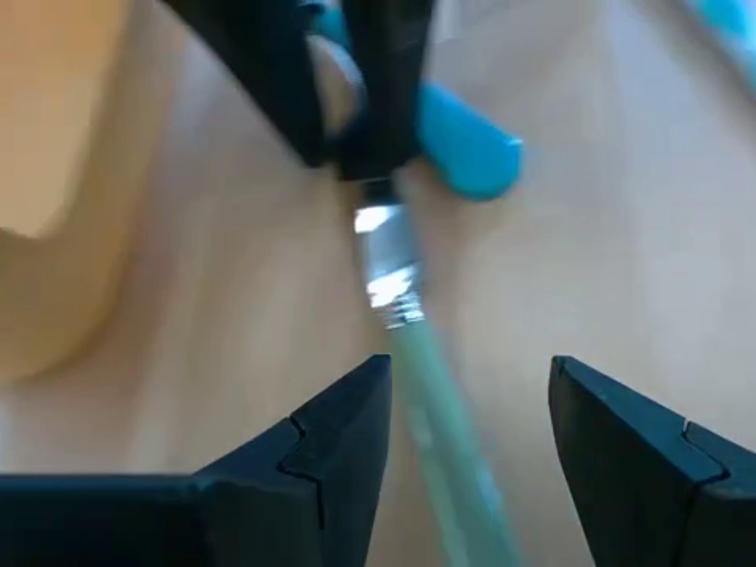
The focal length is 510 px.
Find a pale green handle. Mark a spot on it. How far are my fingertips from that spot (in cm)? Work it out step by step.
Where the fingertips would meet: pixel (469, 377), depth: about 11.0 cm
Pale green handle: pixel (465, 495), depth: about 11.8 cm
Forward = object depth - fingertip depth = 11.8 - 11.0 = 0.8 cm
Right of the fingertips: about 0.0 cm
Down from the fingertips: about 2.9 cm
Straight-line distance = sqrt(forward^2 + right^2 + down^2) = sqrt(0.8^2 + 0.0^2 + 2.9^2) = 3.0 cm
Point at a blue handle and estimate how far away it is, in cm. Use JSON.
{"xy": [752, 41], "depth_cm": 14.2}
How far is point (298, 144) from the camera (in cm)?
15.6
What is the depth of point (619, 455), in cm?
7.5
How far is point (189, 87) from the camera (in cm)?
19.5
